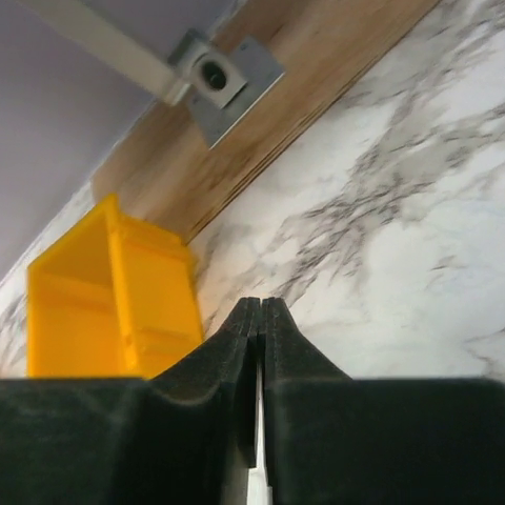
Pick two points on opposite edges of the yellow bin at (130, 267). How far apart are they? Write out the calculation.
Real size ≈ 13.8 cm
Edge pixels: (29, 285), (193, 287)
Size in the image = sqrt((193 - 29)^2 + (287 - 285)^2) = 164 px
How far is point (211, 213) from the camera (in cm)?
37.4
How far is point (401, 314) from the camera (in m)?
0.24
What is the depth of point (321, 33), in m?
0.36
